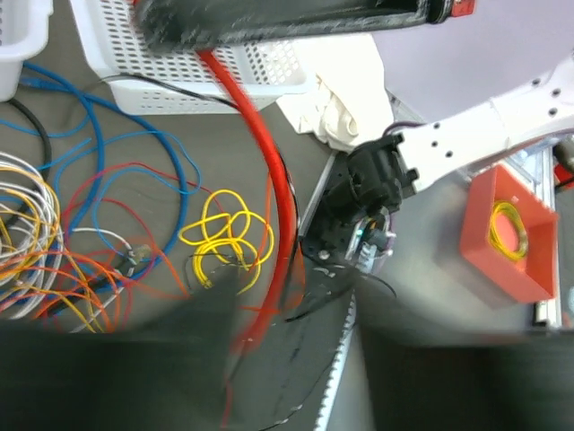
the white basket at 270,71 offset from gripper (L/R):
Left: 4 centimetres.
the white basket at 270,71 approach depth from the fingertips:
40 centimetres.
